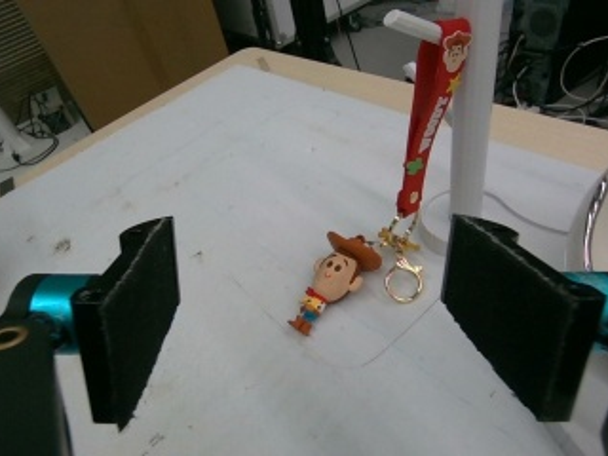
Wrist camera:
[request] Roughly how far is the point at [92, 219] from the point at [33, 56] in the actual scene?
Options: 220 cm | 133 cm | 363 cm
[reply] 220 cm
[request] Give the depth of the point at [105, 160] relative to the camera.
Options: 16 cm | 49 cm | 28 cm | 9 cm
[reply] 49 cm
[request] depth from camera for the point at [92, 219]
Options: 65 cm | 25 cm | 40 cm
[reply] 40 cm
